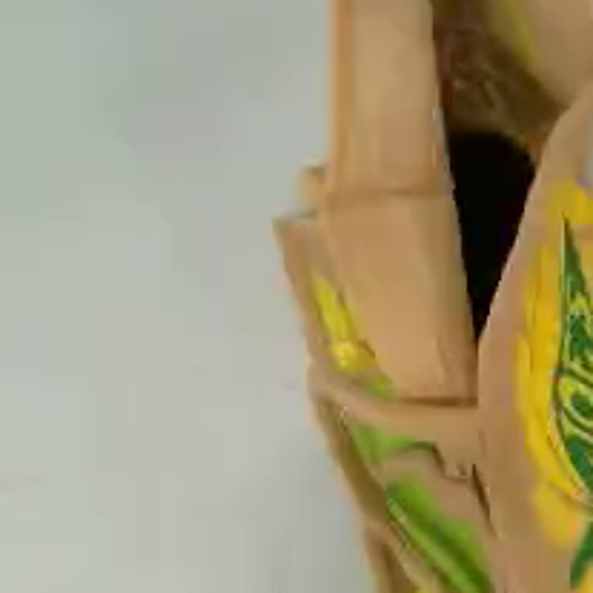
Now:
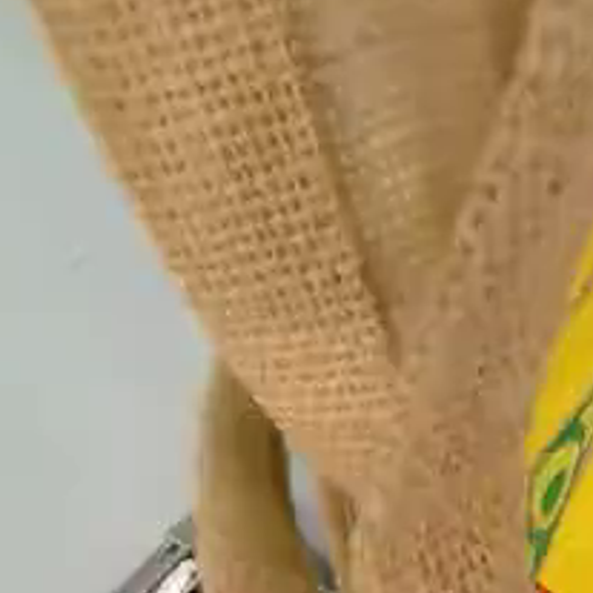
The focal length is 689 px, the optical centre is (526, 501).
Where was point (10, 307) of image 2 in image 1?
out of view
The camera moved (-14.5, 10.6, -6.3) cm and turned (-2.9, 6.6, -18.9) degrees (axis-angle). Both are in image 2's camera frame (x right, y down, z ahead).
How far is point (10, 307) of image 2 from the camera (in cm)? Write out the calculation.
Match in image 1: out of view, so can't triangulate
Depth ≈ 62.3 cm
